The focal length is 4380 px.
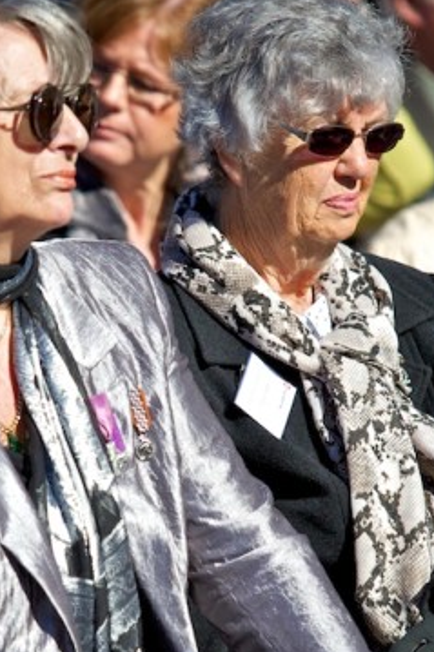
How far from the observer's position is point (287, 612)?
7.40 metres

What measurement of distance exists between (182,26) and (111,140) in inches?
14.3

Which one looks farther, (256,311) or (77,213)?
(77,213)

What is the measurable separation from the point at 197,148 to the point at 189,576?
1196 mm

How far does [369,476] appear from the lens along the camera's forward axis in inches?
310

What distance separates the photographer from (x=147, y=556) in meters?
7.31

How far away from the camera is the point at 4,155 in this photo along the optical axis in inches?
291

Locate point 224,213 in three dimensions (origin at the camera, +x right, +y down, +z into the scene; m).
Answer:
(0.01, -0.22, 8.46)

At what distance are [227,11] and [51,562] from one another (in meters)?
1.76

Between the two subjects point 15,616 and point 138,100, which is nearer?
point 15,616

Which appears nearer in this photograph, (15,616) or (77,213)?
(15,616)

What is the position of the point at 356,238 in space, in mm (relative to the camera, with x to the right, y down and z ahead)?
(404, -252, 12676)

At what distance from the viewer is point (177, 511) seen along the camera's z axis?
7423 mm

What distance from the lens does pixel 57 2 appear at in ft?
24.9

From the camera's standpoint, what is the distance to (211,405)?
797cm

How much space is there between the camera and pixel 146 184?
11.3 metres

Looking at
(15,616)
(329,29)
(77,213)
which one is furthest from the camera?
(77,213)

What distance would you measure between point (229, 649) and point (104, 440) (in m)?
0.50

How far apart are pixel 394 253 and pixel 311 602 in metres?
3.43

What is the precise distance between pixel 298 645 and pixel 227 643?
28 centimetres

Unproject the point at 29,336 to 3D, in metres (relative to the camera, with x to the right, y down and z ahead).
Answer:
(-0.32, 0.02, 7.47)

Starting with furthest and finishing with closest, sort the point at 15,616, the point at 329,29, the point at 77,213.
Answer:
1. the point at 77,213
2. the point at 329,29
3. the point at 15,616

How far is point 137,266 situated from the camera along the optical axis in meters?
8.01
